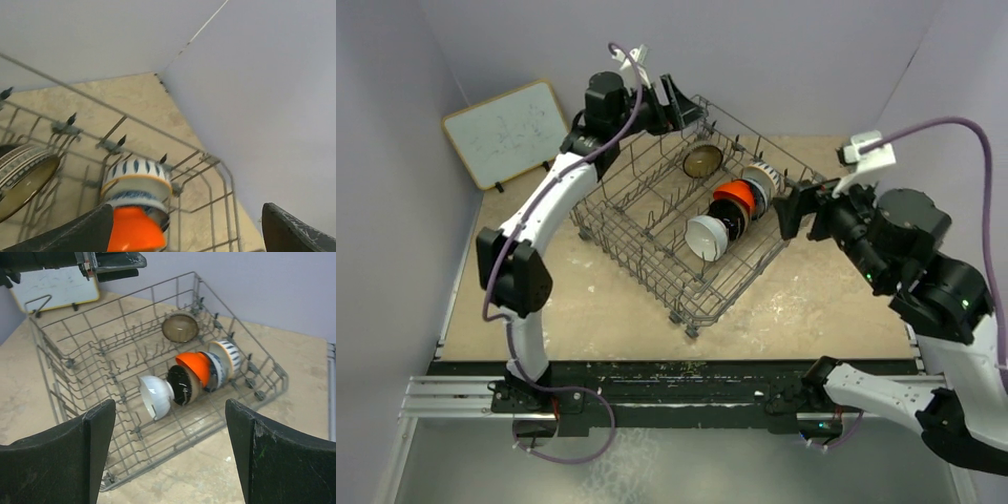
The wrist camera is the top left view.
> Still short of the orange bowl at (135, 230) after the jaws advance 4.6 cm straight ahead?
Yes.
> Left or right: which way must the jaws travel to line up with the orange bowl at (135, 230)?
Left.
